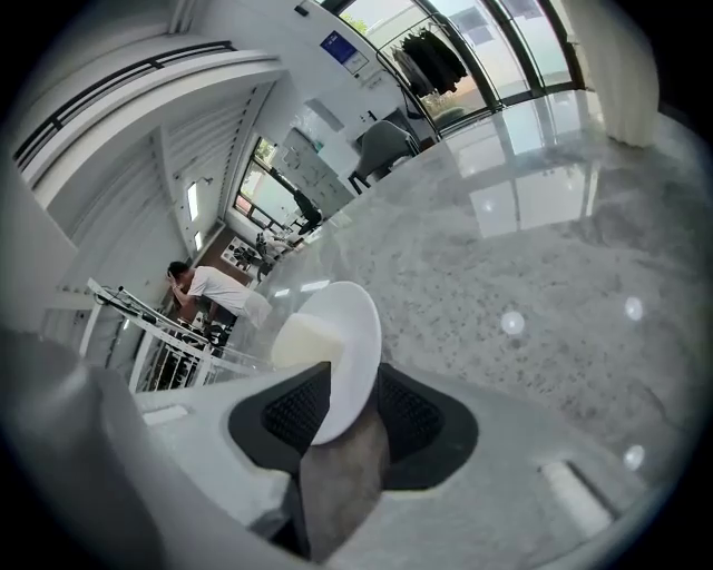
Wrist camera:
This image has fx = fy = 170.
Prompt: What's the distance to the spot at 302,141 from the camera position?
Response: roughly 209.1 cm

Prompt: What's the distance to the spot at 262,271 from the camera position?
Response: roughly 396.2 cm

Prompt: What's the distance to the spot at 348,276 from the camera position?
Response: roughly 20.2 cm

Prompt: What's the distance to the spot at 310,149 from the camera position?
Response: roughly 218.7 cm

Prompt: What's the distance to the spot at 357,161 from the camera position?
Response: roughly 212.8 cm

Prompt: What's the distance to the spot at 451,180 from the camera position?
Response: roughly 15.8 cm

